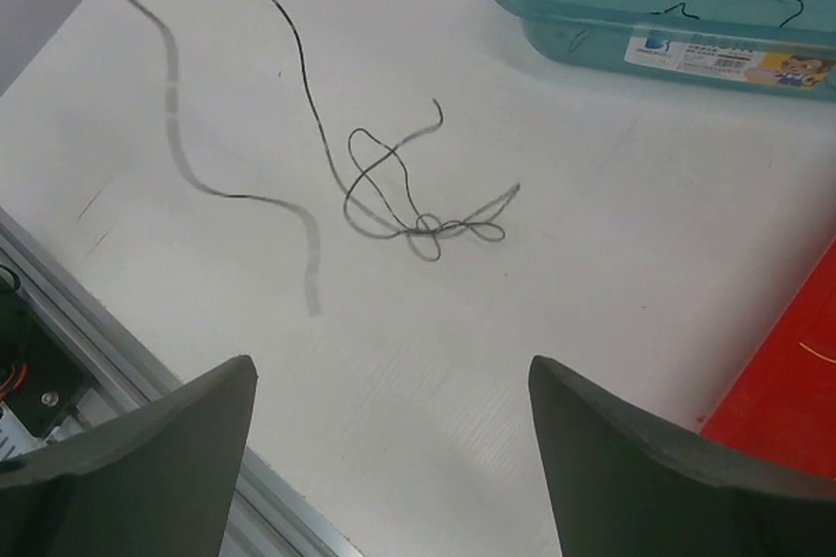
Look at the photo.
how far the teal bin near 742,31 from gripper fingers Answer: 13.8 inches
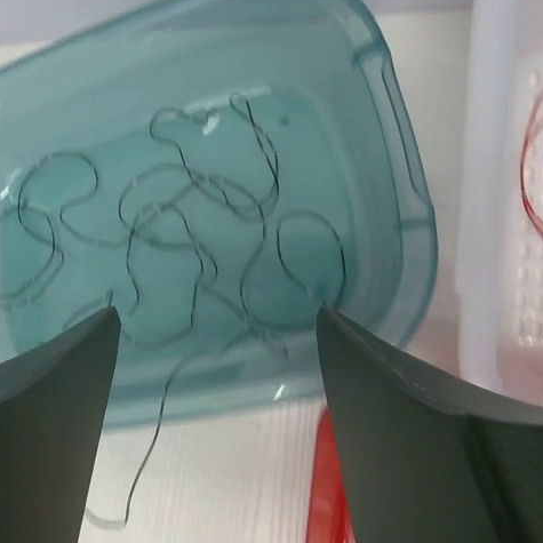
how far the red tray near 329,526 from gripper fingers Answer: 5.8 inches
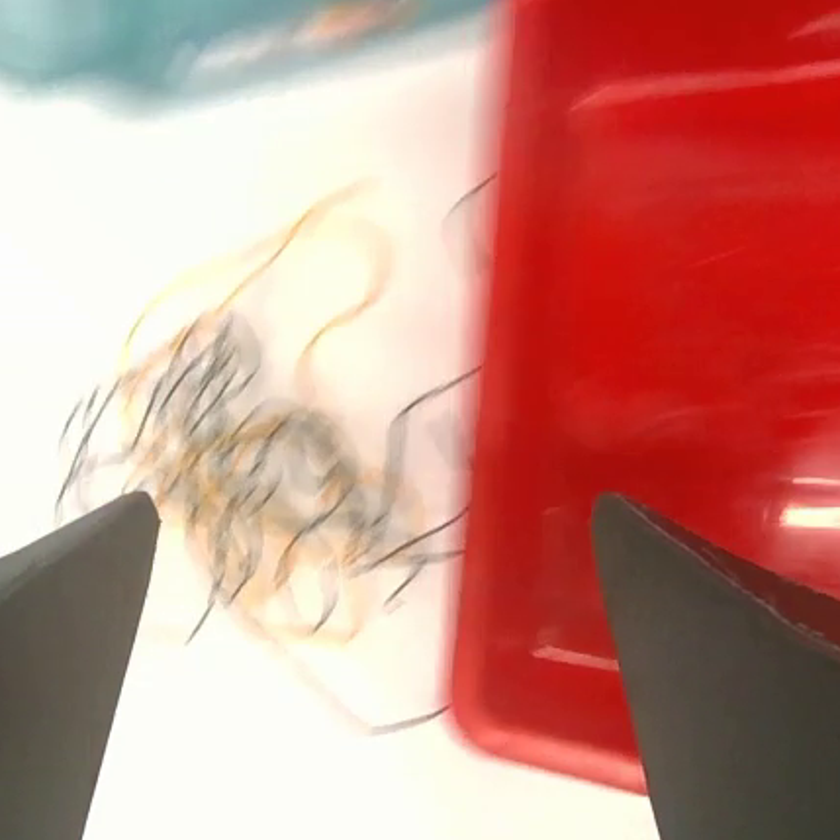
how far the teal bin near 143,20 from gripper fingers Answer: 12.5 inches
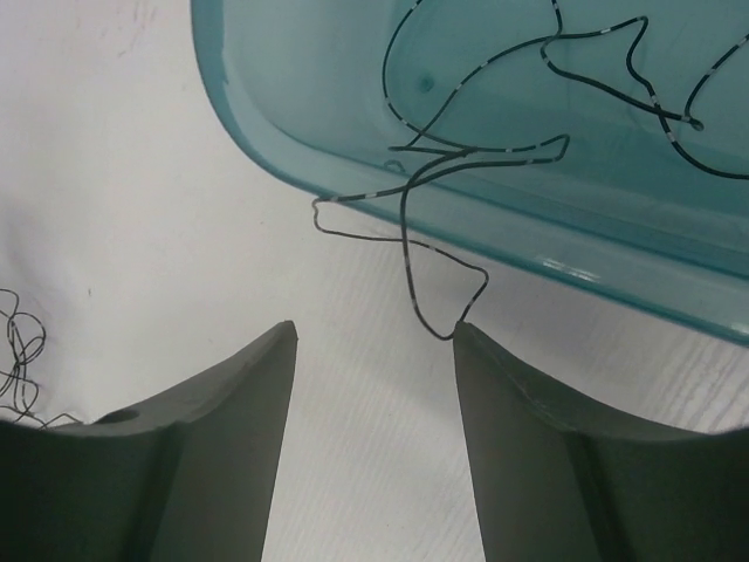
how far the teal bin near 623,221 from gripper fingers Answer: 4.3 inches
